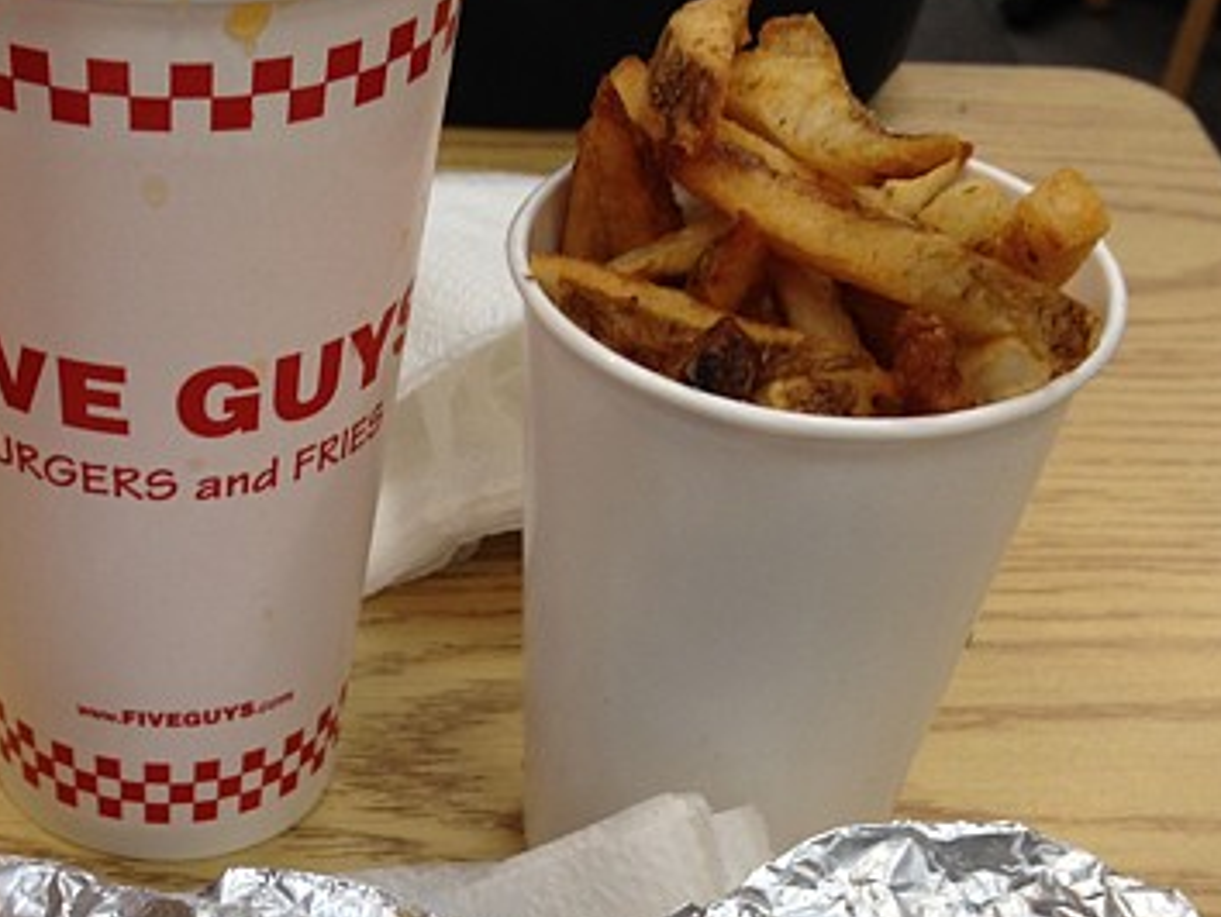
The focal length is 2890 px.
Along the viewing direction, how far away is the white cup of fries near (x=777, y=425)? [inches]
16.5 in
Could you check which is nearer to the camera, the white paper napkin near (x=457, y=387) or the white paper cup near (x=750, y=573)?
the white paper cup
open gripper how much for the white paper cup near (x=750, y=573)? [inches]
4.2 in
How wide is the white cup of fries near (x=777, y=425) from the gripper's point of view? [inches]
3.1 in
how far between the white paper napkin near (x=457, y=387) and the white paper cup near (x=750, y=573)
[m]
0.116 m
